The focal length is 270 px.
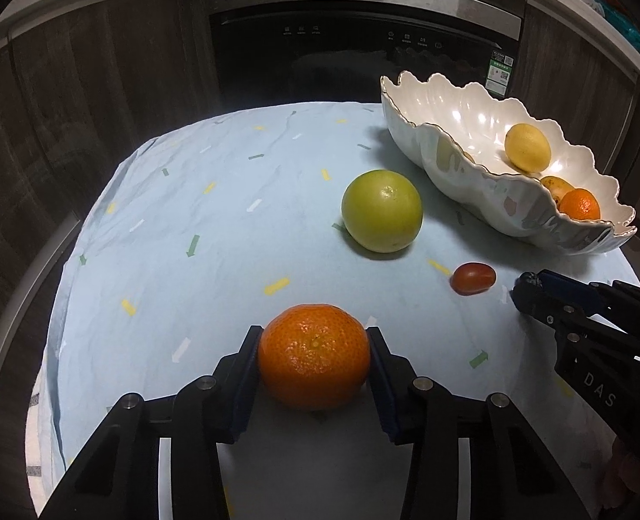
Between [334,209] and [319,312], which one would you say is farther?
[334,209]

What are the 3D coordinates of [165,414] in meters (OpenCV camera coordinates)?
(-0.047, 0.047, 0.062)

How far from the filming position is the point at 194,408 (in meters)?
0.060

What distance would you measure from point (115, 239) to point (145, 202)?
0.143 ft

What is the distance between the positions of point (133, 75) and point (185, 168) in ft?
1.039

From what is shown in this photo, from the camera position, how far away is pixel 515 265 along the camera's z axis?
0.516 feet

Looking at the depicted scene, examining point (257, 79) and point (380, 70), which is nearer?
point (380, 70)

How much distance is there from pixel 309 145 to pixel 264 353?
8.35 inches

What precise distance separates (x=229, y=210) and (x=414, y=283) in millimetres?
135

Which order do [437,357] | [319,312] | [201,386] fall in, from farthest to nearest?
[437,357], [319,312], [201,386]

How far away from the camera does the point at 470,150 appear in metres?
0.248

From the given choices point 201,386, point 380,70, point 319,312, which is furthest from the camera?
point 380,70

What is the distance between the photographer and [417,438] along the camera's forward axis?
0.061 m

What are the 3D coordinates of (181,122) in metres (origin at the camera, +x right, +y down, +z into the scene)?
(-0.298, -0.299, 0.467)

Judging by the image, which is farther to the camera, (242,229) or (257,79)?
(257,79)

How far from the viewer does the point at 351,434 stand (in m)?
0.098

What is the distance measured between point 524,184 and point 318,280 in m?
0.127

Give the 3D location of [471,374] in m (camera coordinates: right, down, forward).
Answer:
(0.079, 0.059, 0.113)

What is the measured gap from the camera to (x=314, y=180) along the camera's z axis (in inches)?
8.18

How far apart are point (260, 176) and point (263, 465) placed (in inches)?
7.94

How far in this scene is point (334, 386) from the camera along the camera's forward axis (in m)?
0.086

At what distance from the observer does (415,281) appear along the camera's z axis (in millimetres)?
150

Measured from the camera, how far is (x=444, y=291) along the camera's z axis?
14.5 centimetres
